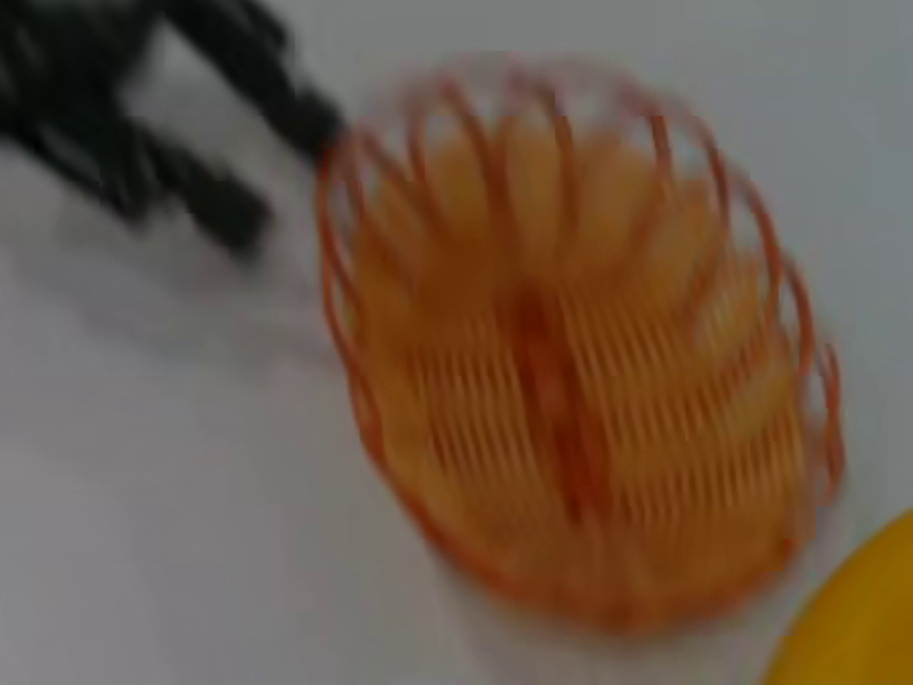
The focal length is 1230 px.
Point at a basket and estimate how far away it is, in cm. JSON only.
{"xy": [592, 381], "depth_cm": 35.2}
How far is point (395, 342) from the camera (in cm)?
35.2
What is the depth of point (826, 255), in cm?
39.2
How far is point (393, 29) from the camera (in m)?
0.426
